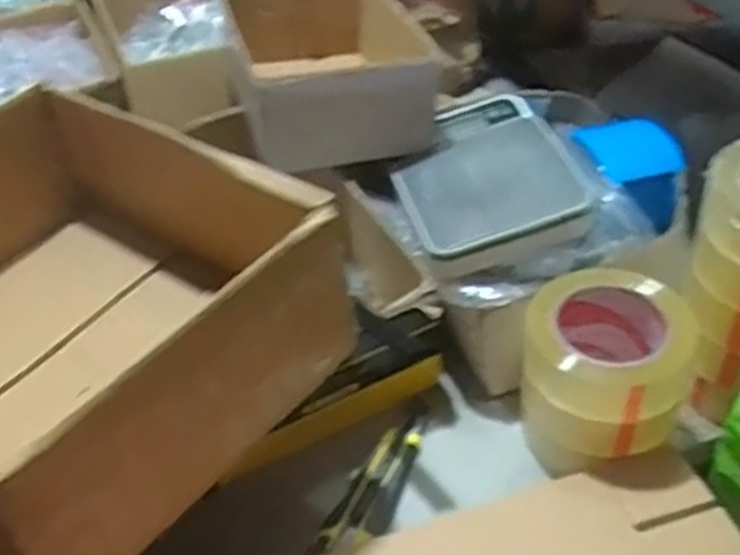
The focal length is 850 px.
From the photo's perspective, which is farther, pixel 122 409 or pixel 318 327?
pixel 318 327

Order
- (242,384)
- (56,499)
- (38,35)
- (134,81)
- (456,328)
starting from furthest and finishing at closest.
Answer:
(38,35), (134,81), (456,328), (242,384), (56,499)

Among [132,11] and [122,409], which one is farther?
[132,11]

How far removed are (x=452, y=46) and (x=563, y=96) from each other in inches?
8.99

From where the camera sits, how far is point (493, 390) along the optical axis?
2.304 ft

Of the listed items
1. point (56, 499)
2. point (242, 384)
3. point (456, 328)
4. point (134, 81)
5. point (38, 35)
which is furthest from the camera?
point (38, 35)

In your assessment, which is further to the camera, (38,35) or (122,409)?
(38,35)

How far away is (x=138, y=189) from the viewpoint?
29.88 inches

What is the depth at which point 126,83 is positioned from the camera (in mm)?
913

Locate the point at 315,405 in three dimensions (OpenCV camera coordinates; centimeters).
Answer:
(-4.3, 10.0, 66.2)

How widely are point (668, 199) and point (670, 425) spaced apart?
0.648 ft

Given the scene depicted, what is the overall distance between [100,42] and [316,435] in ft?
2.033

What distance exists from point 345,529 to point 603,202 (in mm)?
335

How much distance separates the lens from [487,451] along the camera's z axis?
2.275 ft

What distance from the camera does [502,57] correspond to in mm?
1078

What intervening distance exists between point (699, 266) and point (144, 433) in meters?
0.415

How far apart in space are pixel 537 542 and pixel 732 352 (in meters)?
0.194

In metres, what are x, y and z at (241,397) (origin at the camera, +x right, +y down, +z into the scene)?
(-0.075, 0.070, 0.495)

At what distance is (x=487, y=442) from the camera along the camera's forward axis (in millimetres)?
697

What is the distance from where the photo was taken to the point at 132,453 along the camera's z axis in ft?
1.424

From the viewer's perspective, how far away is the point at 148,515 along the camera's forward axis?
466 millimetres

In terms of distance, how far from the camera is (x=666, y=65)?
96.7cm

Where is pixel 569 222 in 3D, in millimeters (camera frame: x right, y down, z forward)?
(166, -46, 712)
